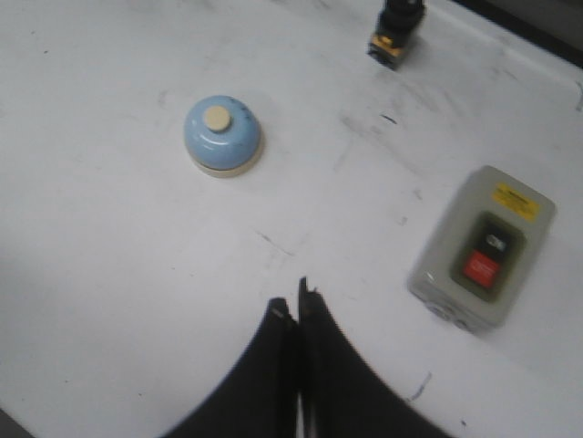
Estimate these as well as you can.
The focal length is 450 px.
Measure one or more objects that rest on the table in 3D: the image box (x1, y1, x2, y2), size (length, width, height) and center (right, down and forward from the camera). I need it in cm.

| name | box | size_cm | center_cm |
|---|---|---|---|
| gray switch box | [408, 166, 556, 331] | [9.8, 5.9, 5.3] | [12.7, 2.2, 31.8] |
| blue round knob | [184, 96, 262, 177] | [5.6, 5.1, 4.3] | [-5.2, -6.2, 34.3] |

